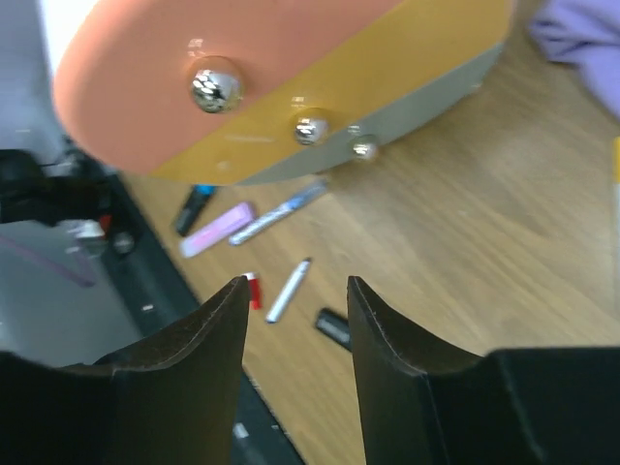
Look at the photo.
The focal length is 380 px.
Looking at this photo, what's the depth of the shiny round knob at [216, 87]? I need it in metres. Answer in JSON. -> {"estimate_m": 0.149}
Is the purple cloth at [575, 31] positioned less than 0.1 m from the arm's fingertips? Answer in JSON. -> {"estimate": false}
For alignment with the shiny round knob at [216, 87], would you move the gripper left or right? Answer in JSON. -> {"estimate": "left"}
